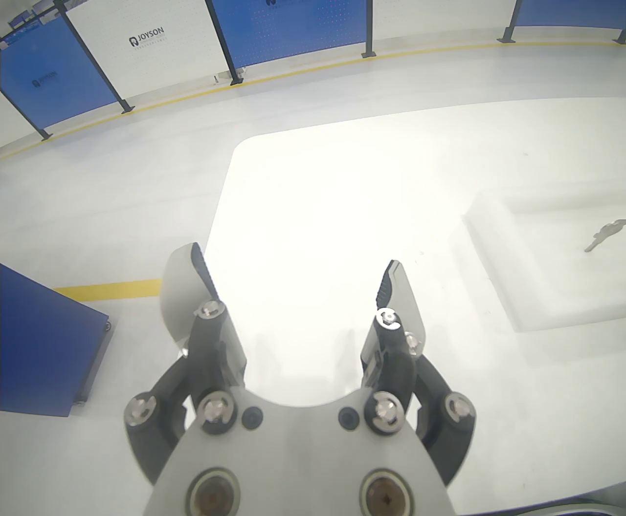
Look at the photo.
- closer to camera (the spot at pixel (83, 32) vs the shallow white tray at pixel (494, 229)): The shallow white tray at pixel (494, 229).
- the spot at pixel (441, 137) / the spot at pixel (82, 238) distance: 7 feet.
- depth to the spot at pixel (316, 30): 7 feet.
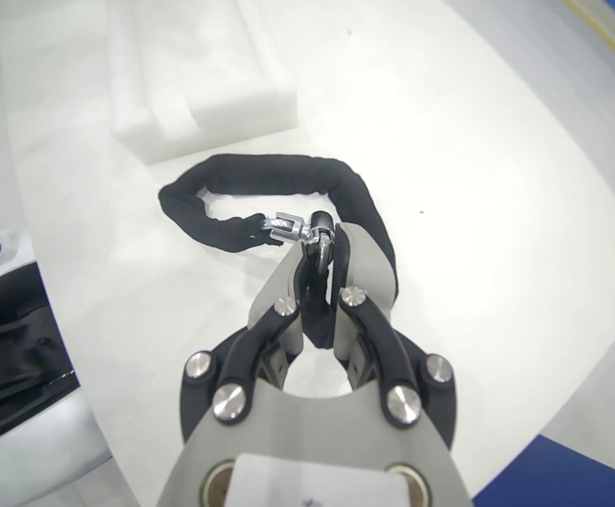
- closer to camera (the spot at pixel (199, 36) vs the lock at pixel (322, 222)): The lock at pixel (322, 222).
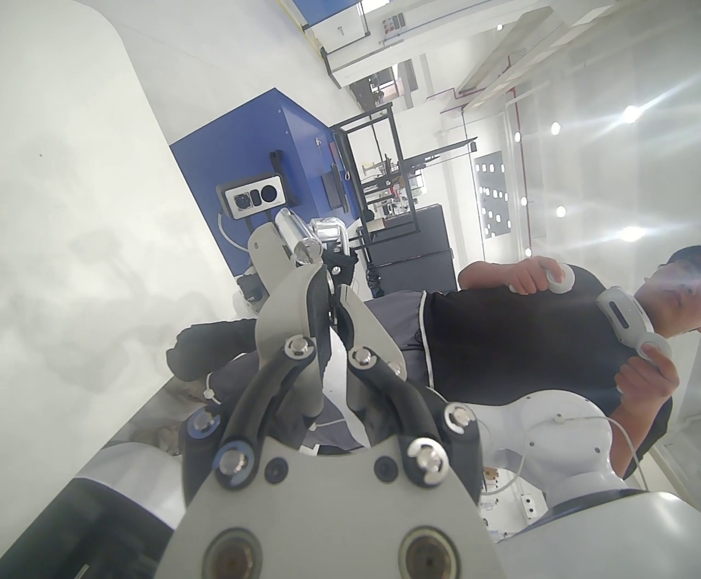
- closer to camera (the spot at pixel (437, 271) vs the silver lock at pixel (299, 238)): The silver lock at pixel (299, 238).
